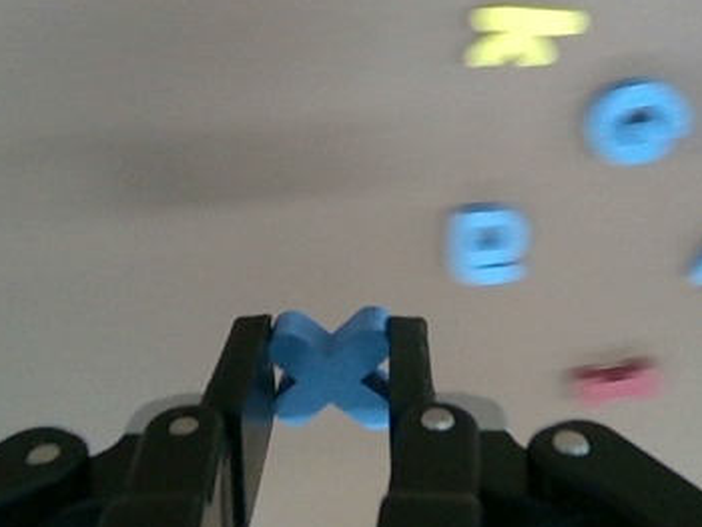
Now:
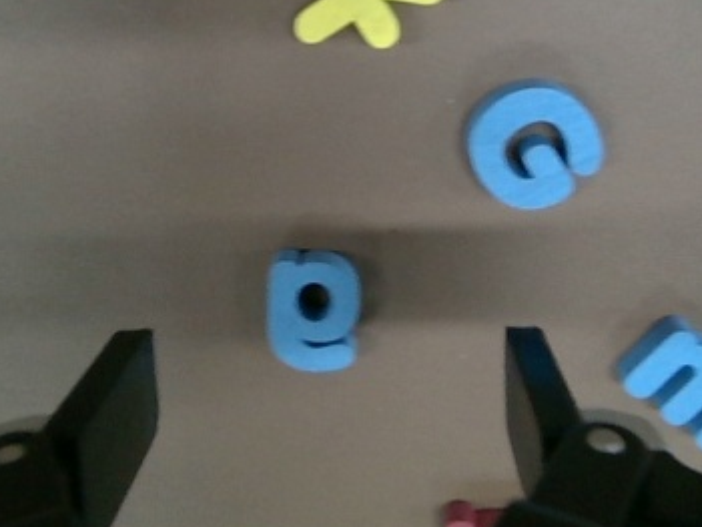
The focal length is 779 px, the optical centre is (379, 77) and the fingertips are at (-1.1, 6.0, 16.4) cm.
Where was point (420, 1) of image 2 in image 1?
[566, 33]
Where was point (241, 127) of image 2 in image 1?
[435, 125]
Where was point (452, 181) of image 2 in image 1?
[583, 148]
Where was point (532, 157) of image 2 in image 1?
[641, 129]
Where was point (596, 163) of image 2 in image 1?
[687, 129]
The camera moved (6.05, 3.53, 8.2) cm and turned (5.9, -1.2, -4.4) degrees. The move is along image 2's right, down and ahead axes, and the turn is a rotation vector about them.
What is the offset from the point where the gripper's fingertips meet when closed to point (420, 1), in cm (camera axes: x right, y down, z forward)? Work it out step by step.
In image 1: (566, 33)
Lens distortion: small
Corrected for the turn = (566, 33) rotated by (-5.9, 1.2, 4.4) degrees = (583, 128)
Parallax in x = 583 - 420 = 163 px
Pixels from centre = 583 - 379 = 204 px
Depth = (focal length · move right - pixels from centre · move ahead) / parallax = (779 · 6.05 - 204 · 8.2) / 163 = (4712.95 - 1672.8) / 163 = 3040.15 / 163 = 18.7 cm
Right of the camera = (x - centre x) · depth / focal length = (420 - 379) · 18.7 / 779 = 1.0 cm
Down from the camera = (y - centre y) · depth / focal length = (1 - 77) · 18.7 / 779 = -1.8 cm
From the fingertips = (right, down, depth) - fingertips = (1.0, -1.8, 18.7) - (-1.1, 6.0, 16.4) = (2.1, -7.8, 2.3) cm
Is that point where the fingertips would close? no
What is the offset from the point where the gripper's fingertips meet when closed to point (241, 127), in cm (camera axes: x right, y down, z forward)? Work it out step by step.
In image 1: (435, 125)
Lens distortion: small
Corrected for the turn = (435, 125) rotated by (-5.9, 1.2, 4.4) degrees = (445, 211)
Parallax in x = 445 - 241 = 204 px
Pixels from centre = 445 - 379 = 66 px
Depth = (focal length · move right - pixels from centre · move ahead) / parallax = (779 · 6.05 - 66 · 8.2) / 204 = (4712.95 - 541.2) / 204 = 4171.75 / 204 = 20.4 cm
Right of the camera = (x - centre x) · depth / focal length = (241 - 379) · 20.4 / 779 = -3.6 cm
Down from the camera = (y - centre y) · depth / focal length = (127 - 77) · 20.4 / 779 = 1.3 cm
From the fingertips = (right, down, depth) - fingertips = (-3.6, 1.3, 20.4) - (-1.1, 6.0, 16.4) = (-2.5, -4.7, 4.0) cm
Is that point where the fingertips would close? no
